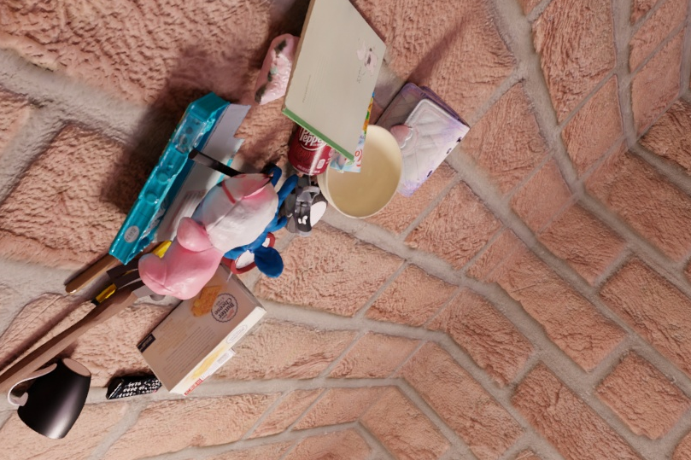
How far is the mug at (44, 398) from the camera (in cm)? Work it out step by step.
Edge pixels: (77, 361), (28, 427)
Real size across the line of sight ≈ 12.2 cm
Size in pixels = sqrt((77 - 28)^2 + (427 - 361)^2) = 82 px
Focal length ≈ 780 px
Distance = focal length * real size / size in pixels = 780 * 12.2 / 82 = 116.0 cm
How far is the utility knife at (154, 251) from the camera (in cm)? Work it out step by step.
Edge pixels: (95, 304), (170, 241)
Real size across the line of sight ≈ 14.2 cm
Size in pixels = sqrt((170 - 95)^2 + (304 - 241)^2) = 98 px
Distance = focal length * real size / size in pixels = 780 * 14.2 / 98 = 113.0 cm
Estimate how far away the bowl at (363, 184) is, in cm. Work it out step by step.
Edge pixels: (395, 139), (330, 205)
Real size across the line of sight ≈ 15.1 cm
Size in pixels = sqrt((395 - 330)^2 + (205 - 139)^2) = 93 px
Distance = focal length * real size / size in pixels = 780 * 15.1 / 93 = 126.6 cm
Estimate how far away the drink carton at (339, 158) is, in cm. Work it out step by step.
Edge pixels: (373, 92), (357, 172)
Real size across the line of sight ≈ 12.3 cm
Size in pixels = sqrt((373 - 357)^2 + (172 - 92)^2) = 82 px
Distance = focal length * real size / size in pixels = 780 * 12.3 / 82 = 117.0 cm
